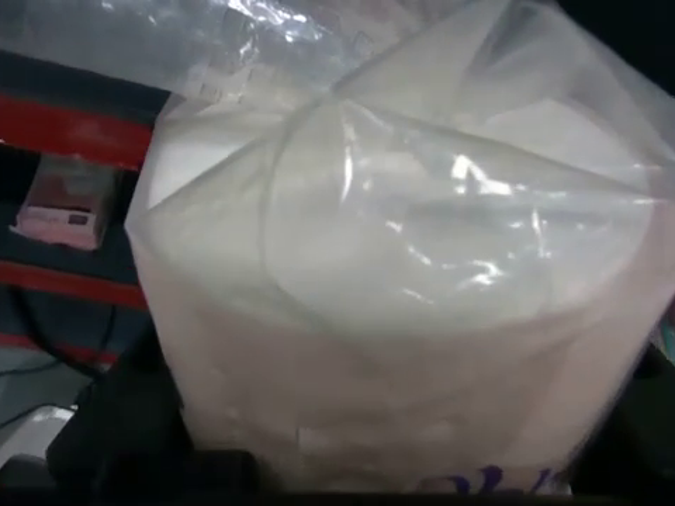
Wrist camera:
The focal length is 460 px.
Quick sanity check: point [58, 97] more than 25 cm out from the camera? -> Yes.
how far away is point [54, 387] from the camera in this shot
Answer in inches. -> 41.4 in.
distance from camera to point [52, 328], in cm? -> 102.5 cm.
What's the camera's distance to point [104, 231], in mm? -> 727 mm.
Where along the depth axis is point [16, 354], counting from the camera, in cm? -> 107.7 cm.
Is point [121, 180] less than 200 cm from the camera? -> Yes.
